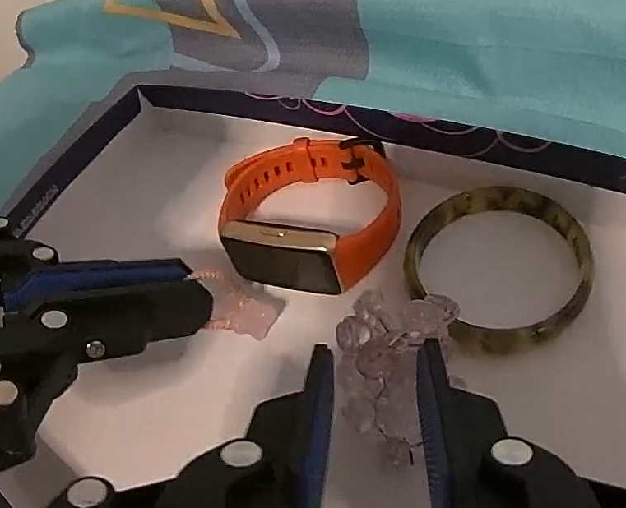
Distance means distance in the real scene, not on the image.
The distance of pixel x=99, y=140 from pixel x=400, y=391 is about 19.4cm.
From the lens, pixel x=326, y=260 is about 15.5cm away.
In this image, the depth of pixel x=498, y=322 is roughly 14.6cm.
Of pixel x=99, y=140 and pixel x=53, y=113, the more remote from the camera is pixel x=53, y=113.
